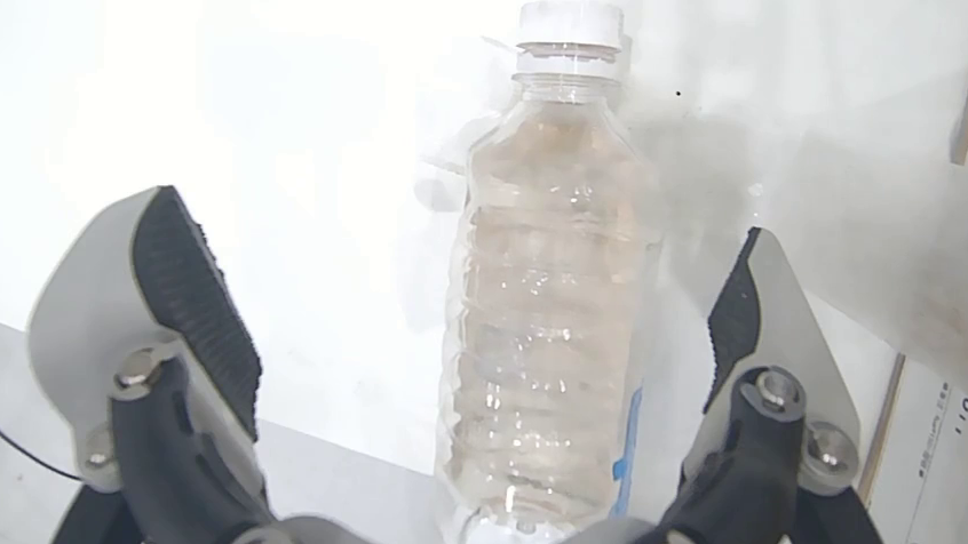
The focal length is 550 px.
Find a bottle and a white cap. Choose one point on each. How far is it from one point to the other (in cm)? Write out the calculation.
Bottle: at (562, 215), depth ≈ 15.1 cm
White cap: at (582, 23), depth ≈ 14.7 cm
Offset across the image ≈ 5.2 cm
Depth offset = 15.1 - 14.7 = 0.4 cm
Distance = sqrt(offset across the image^2 + depth offset^2) = sqrt(5.2^2 + 0.4^2) = 5.2 cm
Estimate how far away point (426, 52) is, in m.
0.198
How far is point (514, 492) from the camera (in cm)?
15.5
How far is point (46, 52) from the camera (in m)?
0.225
